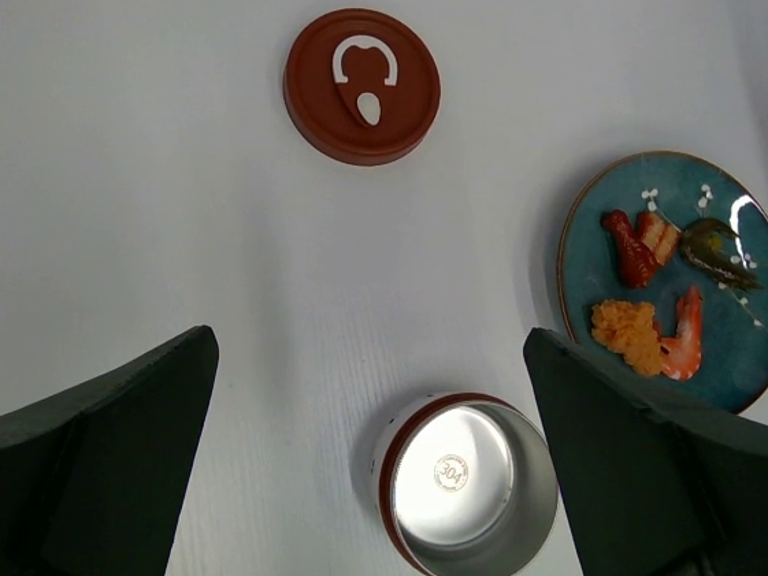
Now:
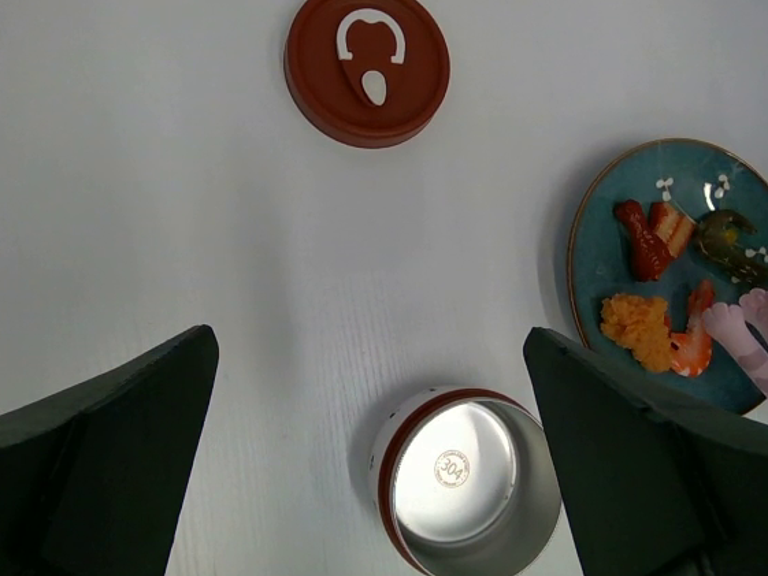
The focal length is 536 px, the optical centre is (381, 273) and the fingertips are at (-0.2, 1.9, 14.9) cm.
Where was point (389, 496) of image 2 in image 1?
[390, 499]
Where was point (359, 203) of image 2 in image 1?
[355, 217]
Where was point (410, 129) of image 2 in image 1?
[403, 147]
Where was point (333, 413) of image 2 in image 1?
[334, 421]
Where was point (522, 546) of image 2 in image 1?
[520, 547]
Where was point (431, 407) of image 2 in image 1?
[428, 411]
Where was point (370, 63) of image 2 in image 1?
[364, 86]
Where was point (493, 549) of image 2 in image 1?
[493, 551]
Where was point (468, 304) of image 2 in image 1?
[463, 312]
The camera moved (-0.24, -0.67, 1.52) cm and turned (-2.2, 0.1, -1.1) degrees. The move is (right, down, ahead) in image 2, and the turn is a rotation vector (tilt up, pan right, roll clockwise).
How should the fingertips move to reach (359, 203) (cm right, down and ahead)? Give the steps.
Match in image 1: (355, 217)
Lens distortion: small
Without the rotation = (355, 217) rotated by (2.2, -0.1, 1.1) degrees = (355, 196)
Disparity in y = 196 - 203 = -7 px, too small to triangulate
Depth ≈ 36.5 cm
Right of the camera = (x - centre x) × depth / focal length = (359 - 381) × 36.5 / 536 = -1.5 cm
Down from the camera = (y - centre y) × depth / focal length = (203 - 273) × 36.5 / 536 = -4.8 cm
From the fingertips = (right, down, depth) - fingertips = (-1.5, -4.8, 36.5) - (-0.2, 1.9, 14.9) = (-1.3, -6.7, 21.6) cm
Between the fingers? no
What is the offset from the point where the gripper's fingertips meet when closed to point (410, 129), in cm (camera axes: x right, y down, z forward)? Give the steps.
Match in image 1: (403, 147)
Lens distortion: small
Without the rotation = (403, 147) rotated by (2.2, -0.1, 1.1) degrees = (405, 126)
Disparity in x = 405 - 410 = -5 px, too small to triangulate
Depth ≈ 36.3 cm
Right of the camera = (x - centre x) × depth / focal length = (410 - 381) × 36.3 / 536 = 2.0 cm
Down from the camera = (y - centre y) × depth / focal length = (129 - 273) × 36.3 / 536 = -9.8 cm
From the fingertips = (right, down, depth) - fingertips = (2.0, -9.8, 36.3) - (-0.2, 1.9, 14.9) = (2.2, -11.7, 21.4) cm
Between the fingers? no
